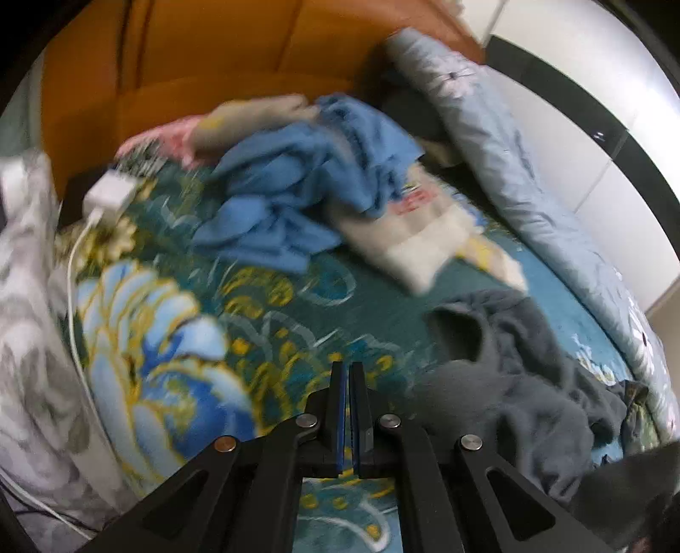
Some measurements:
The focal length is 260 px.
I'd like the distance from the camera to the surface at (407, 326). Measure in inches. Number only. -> 9.4
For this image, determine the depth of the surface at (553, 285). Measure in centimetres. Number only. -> 42.8
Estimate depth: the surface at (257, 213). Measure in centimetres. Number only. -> 20.8
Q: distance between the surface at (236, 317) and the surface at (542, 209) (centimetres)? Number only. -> 65.7
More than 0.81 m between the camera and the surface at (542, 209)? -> No
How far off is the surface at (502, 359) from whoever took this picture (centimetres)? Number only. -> 21.5
